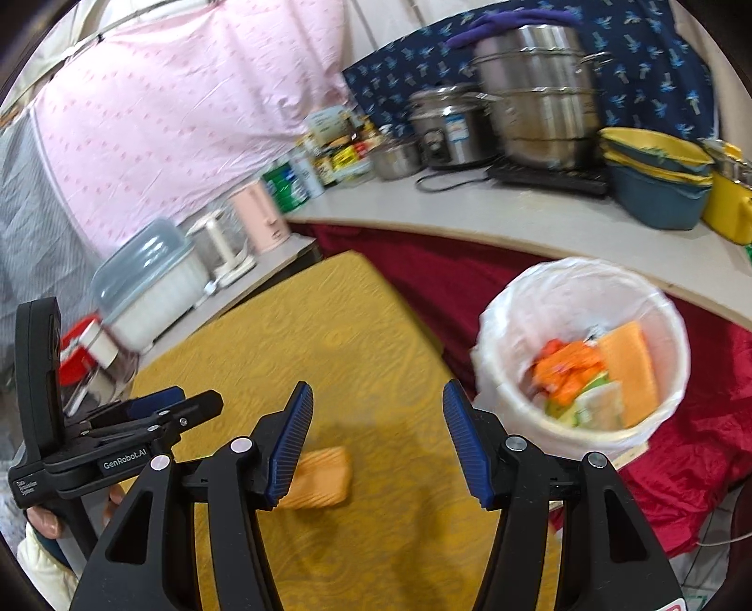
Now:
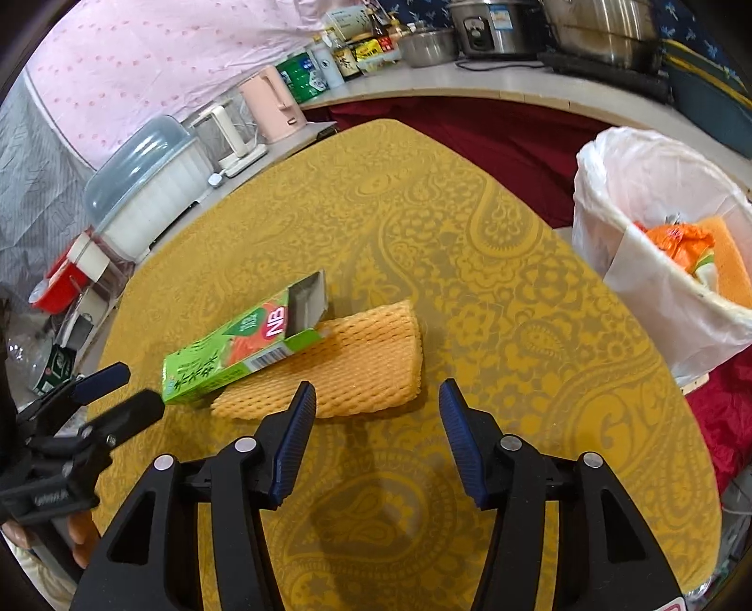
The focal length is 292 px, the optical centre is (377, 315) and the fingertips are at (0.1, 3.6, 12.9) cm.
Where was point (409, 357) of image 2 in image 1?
[341, 478]
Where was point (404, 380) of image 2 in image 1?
[337, 492]
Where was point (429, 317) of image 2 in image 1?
[356, 453]
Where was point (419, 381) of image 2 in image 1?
[346, 492]
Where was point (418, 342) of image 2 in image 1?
[348, 469]
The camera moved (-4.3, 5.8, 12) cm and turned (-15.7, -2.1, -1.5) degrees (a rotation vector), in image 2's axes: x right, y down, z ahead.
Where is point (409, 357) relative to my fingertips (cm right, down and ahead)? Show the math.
Match in image 1: (341, 478)
Lens distortion: too large to triangulate
Estimated depth ≈ 14.5 cm
Right of the camera = (x - centre x) × depth / focal length = (409 - 377) × 14.5 / 292 = 1.6 cm
Down from the camera = (y - centre y) × depth / focal length = (357 - 315) × 14.5 / 292 = 2.1 cm
Offset = (right, down, depth) - fingertips = (1.6, 2.1, 14.5) - (0.1, 3.6, 12.9) = (1.5, -1.5, 1.6) cm
Would the fingertips close on that exact spot? no
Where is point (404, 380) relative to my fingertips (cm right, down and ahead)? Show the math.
Match in image 1: (337, 492)
Lens distortion: too large to triangulate
Estimated depth ≈ 13.9 cm
Right of the camera = (x - centre x) × depth / focal length = (404 - 377) × 13.9 / 292 = 1.3 cm
Down from the camera = (y - centre y) × depth / focal length = (380 - 315) × 13.9 / 292 = 3.1 cm
Offset = (right, down, depth) - fingertips = (1.3, 3.1, 13.9) - (0.1, 3.6, 12.9) = (1.2, -0.5, 1.0) cm
Would the fingertips close on that exact spot? maybe
